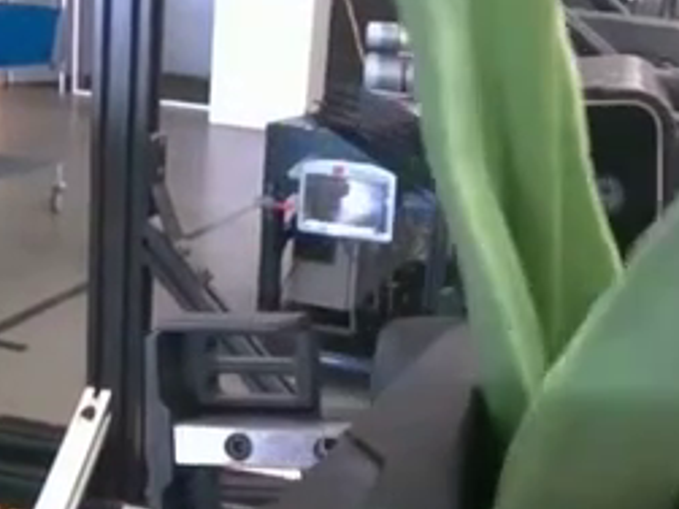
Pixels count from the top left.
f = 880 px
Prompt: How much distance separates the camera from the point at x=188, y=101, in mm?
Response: 4748

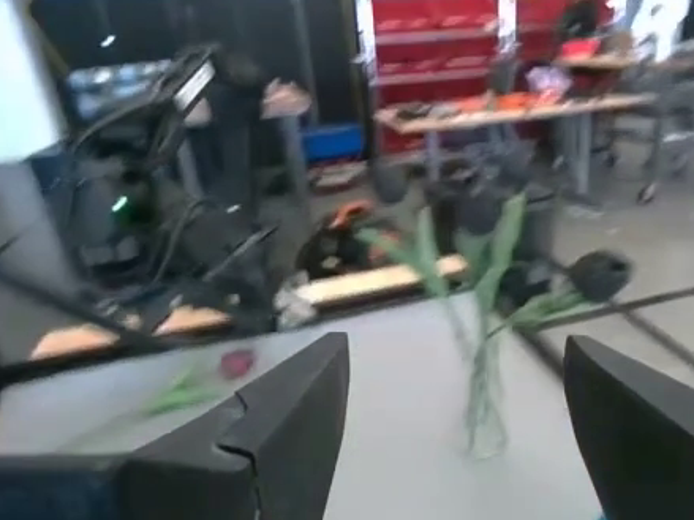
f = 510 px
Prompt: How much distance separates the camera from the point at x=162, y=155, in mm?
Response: 538

